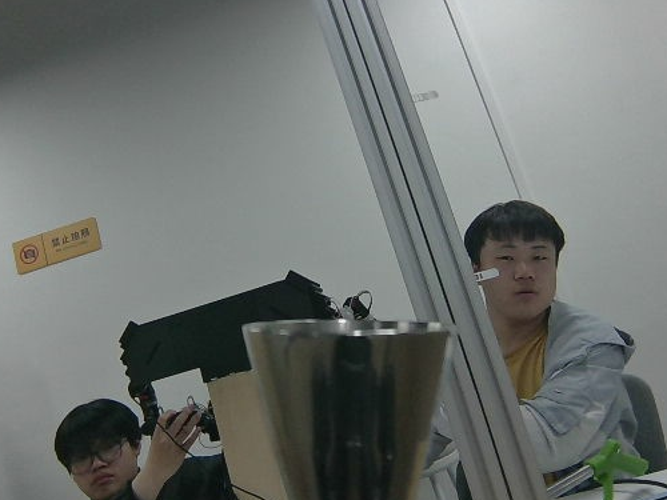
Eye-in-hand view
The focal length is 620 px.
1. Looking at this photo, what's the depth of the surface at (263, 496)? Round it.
1.2 m
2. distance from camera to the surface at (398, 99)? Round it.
0.6 m
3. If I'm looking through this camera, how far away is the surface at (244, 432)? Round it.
1.2 m
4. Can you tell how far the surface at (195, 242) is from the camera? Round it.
2.6 m
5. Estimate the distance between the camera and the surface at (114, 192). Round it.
2.7 m
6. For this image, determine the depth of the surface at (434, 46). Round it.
2.6 m
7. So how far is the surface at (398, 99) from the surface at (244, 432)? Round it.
0.8 m
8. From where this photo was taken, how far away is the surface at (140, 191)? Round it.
2.7 m
